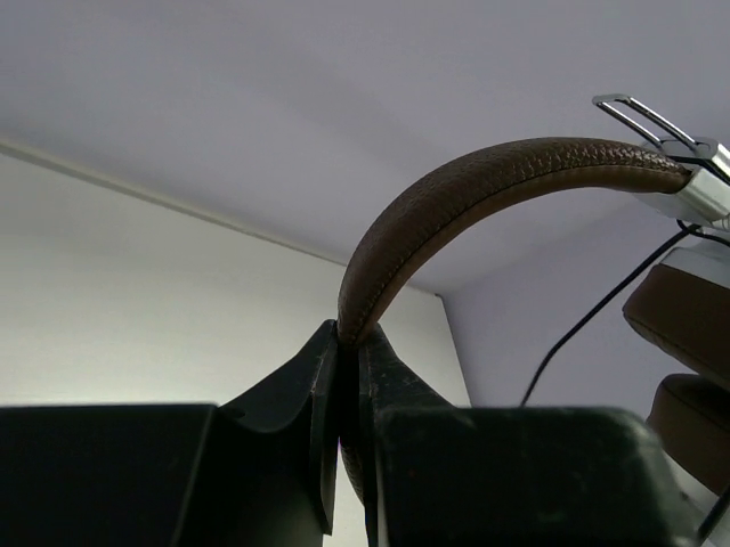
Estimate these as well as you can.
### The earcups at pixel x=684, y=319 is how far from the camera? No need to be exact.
approximately 14cm

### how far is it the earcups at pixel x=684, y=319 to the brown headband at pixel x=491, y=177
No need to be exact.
approximately 9cm

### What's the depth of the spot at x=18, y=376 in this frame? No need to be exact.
approximately 40cm

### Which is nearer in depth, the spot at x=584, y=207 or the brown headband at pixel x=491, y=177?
the brown headband at pixel x=491, y=177

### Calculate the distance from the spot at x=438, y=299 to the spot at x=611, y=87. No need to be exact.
approximately 59cm

